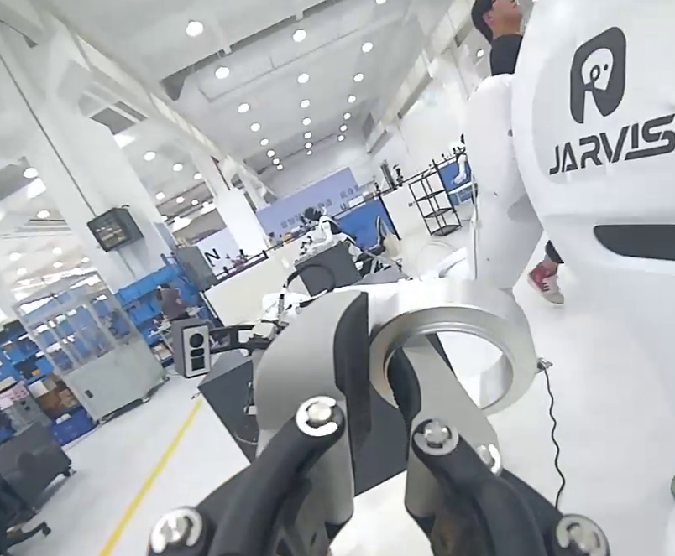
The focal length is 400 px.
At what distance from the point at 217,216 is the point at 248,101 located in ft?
7.39

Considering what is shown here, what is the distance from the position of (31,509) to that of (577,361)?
4.60 m

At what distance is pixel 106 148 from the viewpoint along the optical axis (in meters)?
5.91

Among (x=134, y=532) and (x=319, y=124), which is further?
(x=319, y=124)

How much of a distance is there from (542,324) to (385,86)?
23.200 feet

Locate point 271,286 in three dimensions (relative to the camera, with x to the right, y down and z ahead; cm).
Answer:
(-20.5, 2.8, 129.5)

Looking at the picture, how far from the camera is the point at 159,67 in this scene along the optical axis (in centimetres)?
714.9

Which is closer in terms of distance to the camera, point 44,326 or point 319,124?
point 44,326

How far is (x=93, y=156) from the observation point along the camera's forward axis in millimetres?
5722

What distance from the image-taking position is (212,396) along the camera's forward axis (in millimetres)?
1233

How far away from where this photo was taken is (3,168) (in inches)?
245.26

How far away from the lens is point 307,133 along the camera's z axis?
27.446 feet

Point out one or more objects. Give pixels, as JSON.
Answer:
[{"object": "ring", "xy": [453, 351]}]

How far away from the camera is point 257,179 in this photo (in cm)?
834.9

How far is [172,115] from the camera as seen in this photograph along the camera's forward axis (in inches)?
295.53

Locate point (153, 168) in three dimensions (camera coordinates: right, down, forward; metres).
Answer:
(-3.308, -1.960, 7.781)

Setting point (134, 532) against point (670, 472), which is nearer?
point (670, 472)

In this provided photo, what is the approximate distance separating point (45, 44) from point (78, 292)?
2967 mm
